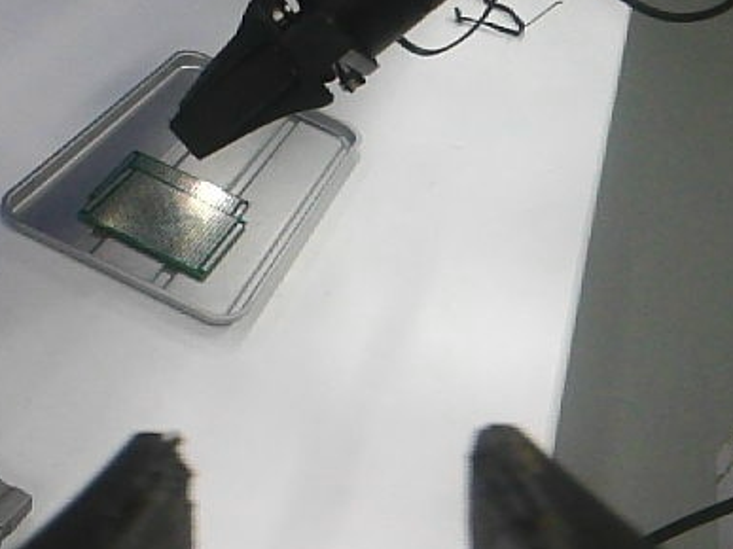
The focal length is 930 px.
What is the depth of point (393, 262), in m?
0.580
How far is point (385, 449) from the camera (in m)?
0.469
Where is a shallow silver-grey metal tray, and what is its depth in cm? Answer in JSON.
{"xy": [288, 167], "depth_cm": 61.6}
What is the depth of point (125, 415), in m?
0.436
